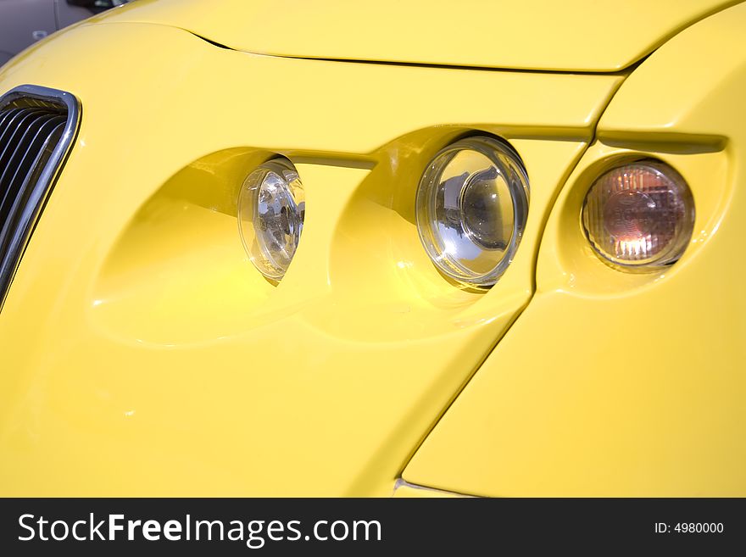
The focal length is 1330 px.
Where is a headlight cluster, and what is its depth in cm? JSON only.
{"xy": [486, 214], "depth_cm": 112.7}
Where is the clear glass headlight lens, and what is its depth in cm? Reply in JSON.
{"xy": [472, 208], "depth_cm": 113.9}
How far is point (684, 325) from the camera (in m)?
0.980
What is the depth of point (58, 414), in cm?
125.1
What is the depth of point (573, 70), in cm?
107.3
